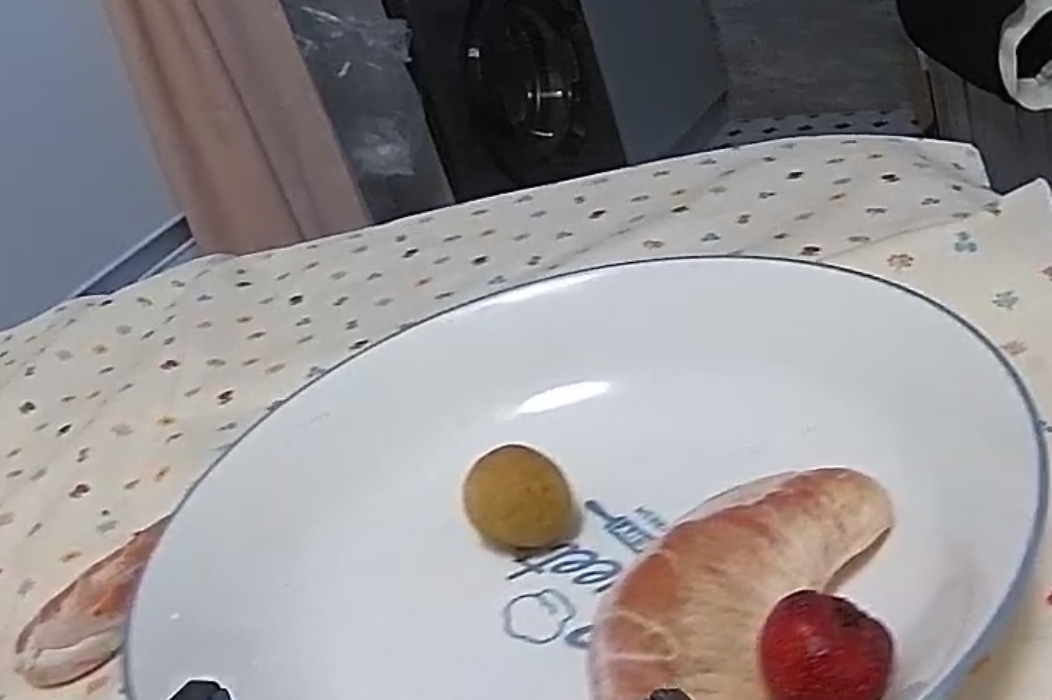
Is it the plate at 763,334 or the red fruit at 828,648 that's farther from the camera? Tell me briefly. That's the plate.
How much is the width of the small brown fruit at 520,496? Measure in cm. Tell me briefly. About 2.7 centimetres across.
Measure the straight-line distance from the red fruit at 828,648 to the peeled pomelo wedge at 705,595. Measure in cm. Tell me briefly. approx 3.5 centimetres
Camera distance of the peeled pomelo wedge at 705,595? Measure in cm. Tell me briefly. It's about 21.0 centimetres away.
